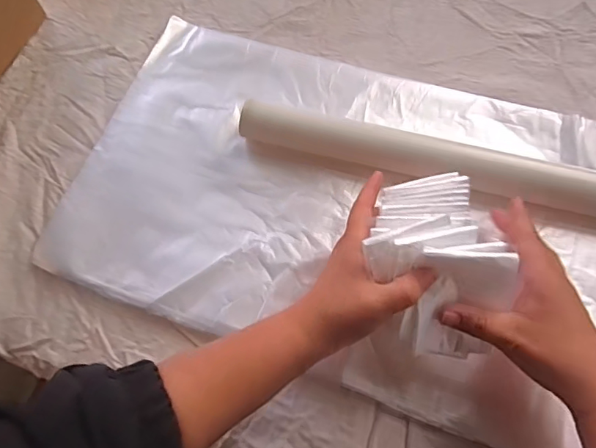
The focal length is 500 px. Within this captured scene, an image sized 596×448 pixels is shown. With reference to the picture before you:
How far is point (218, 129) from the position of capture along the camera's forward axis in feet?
1.603

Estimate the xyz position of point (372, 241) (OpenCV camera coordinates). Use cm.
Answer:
(5.0, 1.0, 34.3)

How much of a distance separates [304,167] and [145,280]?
0.178 meters

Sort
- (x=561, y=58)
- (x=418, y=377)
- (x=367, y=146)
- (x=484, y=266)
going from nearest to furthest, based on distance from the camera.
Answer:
(x=484, y=266) → (x=418, y=377) → (x=367, y=146) → (x=561, y=58)

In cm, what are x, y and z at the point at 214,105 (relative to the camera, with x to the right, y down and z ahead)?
(-8.7, -12.4, 50.2)

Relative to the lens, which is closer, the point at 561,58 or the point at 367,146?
the point at 367,146

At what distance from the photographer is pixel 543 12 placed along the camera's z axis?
0.548 metres

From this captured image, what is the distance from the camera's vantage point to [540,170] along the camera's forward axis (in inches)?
17.07

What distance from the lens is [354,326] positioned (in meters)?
0.343

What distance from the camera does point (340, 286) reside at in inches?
14.07

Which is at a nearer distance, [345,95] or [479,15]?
[345,95]

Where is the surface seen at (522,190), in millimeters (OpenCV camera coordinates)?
(196, -31, 441)

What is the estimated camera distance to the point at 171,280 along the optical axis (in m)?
0.433

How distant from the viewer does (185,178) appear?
0.467 meters

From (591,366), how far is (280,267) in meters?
0.230

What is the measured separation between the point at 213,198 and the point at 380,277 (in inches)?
7.26

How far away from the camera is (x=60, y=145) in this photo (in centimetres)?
50.2

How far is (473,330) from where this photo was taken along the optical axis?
35.0 cm

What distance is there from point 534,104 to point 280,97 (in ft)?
0.847

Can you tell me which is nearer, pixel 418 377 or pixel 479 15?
pixel 418 377

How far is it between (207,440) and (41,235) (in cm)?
25.5

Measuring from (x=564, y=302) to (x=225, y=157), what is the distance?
0.304 meters

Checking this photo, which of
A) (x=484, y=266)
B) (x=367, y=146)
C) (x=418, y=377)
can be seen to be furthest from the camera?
(x=367, y=146)
